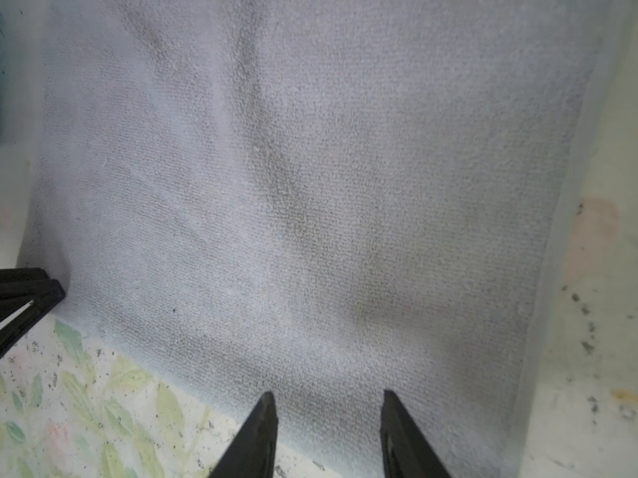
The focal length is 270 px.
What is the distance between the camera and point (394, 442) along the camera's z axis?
7.0 cm

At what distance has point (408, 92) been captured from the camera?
120mm

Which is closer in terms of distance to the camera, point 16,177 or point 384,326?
point 384,326

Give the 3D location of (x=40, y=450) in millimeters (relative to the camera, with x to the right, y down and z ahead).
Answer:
(-266, 189, 255)

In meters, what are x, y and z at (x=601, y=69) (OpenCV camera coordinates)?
(0.102, -0.058, 0.097)

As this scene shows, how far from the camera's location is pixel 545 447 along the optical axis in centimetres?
10.4

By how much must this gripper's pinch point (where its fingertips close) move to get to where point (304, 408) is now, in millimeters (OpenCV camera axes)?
(-11, 34, 54)

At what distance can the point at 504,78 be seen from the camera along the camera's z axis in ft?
0.35

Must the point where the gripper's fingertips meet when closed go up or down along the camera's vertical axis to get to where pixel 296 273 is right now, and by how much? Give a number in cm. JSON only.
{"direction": "up", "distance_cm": 3.8}

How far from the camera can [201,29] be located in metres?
0.16

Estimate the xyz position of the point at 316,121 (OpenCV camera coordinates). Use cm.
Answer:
(-0.1, -5.4, 13.5)

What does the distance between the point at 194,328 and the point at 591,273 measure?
20.0 cm

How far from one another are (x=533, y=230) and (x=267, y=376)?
0.484 ft

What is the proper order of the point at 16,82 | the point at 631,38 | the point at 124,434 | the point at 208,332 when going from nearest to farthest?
the point at 631,38 < the point at 208,332 < the point at 124,434 < the point at 16,82

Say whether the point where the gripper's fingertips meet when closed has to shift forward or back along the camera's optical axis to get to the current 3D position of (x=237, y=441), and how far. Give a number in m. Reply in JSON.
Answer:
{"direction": "back", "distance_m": 0.024}

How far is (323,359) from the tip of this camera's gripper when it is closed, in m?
0.05

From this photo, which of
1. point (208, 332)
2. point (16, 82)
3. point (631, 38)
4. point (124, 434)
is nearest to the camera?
point (631, 38)

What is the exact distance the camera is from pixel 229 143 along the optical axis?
0.15 metres

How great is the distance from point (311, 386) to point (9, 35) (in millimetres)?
350

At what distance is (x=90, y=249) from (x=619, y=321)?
0.30 m

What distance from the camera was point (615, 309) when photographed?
3.77 inches

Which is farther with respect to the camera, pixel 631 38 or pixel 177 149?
pixel 177 149

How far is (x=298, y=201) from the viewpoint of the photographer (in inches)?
5.49

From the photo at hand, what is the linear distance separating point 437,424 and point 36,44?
1.201 ft

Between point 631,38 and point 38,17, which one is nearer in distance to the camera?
point 631,38

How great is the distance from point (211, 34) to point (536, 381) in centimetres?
22.6

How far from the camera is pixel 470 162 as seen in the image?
0.11 metres
